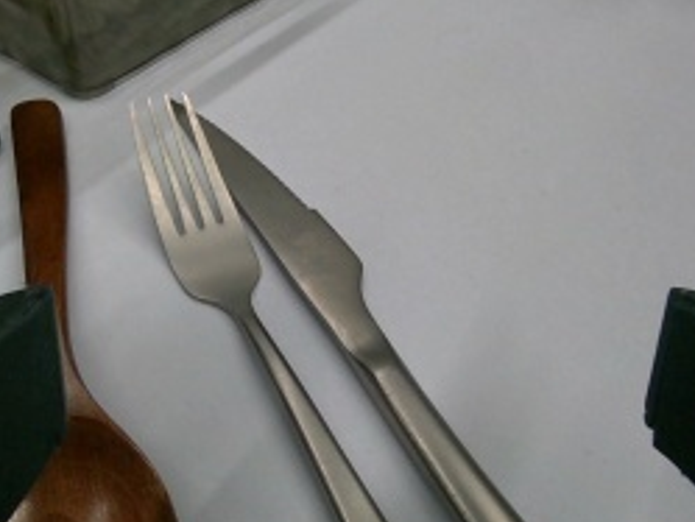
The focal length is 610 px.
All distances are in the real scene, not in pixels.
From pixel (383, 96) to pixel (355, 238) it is 7 centimetres.
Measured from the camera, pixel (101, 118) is 20 centimetres away.
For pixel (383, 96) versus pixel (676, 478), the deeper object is pixel (383, 96).
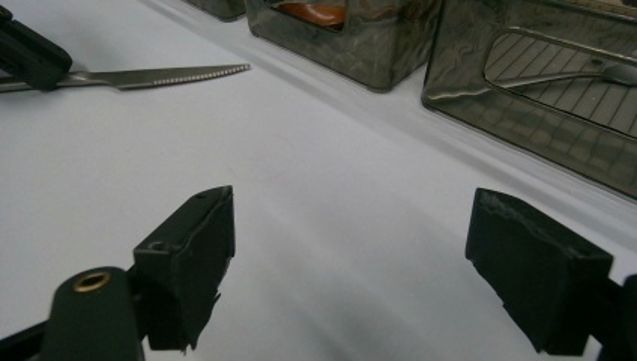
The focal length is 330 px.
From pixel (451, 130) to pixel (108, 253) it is 20 centimetres.
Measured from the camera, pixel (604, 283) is 6 centimetres away.
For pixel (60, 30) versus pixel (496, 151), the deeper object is pixel (60, 30).
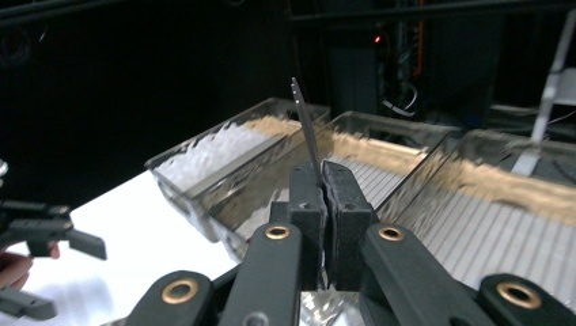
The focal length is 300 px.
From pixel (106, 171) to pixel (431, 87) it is 179 centimetres.
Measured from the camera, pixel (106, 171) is 101 centimetres away.
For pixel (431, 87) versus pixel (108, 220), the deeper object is pixel (431, 87).
